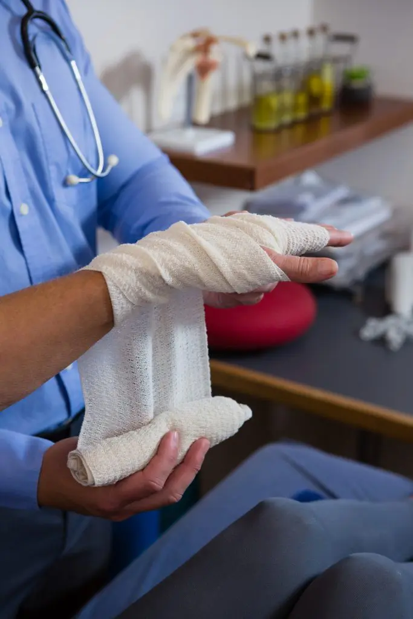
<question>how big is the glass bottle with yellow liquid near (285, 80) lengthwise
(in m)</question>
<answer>It measures roughly 0.16m.</answer>
